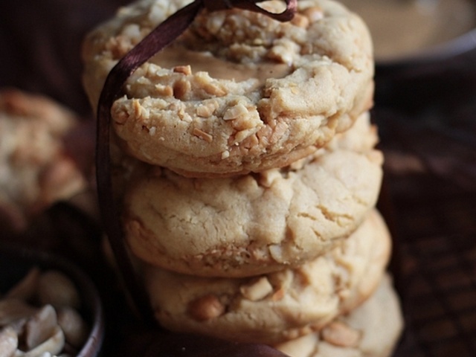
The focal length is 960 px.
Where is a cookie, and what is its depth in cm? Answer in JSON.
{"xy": [254, 212], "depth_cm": 25.4}
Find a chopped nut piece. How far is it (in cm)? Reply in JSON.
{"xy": [40, 326], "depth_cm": 26.6}
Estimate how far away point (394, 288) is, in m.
0.32
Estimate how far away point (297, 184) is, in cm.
25.9
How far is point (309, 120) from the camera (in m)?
0.24
